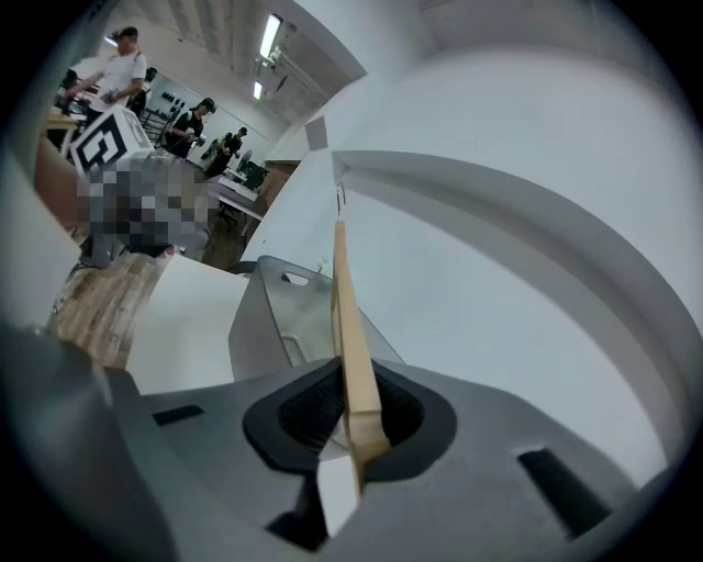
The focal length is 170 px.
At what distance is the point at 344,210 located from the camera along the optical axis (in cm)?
88.0

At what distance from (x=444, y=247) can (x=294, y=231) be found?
928 millimetres

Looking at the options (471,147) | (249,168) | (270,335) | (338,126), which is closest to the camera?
(270,335)

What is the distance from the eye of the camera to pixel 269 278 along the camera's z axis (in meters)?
0.35

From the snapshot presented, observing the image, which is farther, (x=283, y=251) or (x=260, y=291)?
(x=283, y=251)

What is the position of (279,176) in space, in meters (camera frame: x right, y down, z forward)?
(-1.279, -1.754, 2.522)

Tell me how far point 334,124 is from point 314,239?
2.454ft

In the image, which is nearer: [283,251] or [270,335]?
[270,335]

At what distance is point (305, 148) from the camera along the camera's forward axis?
1.59 metres

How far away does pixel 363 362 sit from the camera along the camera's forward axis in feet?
0.25

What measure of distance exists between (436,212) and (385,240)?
22.0cm

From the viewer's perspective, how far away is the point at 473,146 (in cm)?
32.6

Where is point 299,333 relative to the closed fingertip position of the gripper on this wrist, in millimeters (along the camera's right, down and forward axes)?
(-170, 142, 417)

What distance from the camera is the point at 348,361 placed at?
0.253 ft

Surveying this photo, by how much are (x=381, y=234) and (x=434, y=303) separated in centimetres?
34.6

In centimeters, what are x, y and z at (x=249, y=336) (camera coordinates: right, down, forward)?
(-16.9, 10.1, 23.8)

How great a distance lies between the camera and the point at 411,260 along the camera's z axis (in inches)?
21.19

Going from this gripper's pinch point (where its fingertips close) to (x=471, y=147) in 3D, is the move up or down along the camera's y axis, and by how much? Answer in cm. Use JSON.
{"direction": "up", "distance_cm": 41.0}

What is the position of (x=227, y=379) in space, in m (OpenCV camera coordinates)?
(-0.260, 0.218, 0.263)

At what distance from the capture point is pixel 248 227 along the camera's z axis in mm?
2578

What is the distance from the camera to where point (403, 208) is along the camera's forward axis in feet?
2.04

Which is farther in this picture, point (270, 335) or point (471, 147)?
point (471, 147)

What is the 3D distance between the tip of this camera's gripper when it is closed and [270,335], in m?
0.13

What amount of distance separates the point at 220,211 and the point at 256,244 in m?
2.20

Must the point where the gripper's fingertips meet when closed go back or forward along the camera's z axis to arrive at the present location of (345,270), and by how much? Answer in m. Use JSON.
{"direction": "forward", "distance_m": 0.038}

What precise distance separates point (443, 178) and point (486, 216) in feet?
0.64

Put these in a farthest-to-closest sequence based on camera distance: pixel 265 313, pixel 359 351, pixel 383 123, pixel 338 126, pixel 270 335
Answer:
pixel 338 126
pixel 383 123
pixel 265 313
pixel 270 335
pixel 359 351
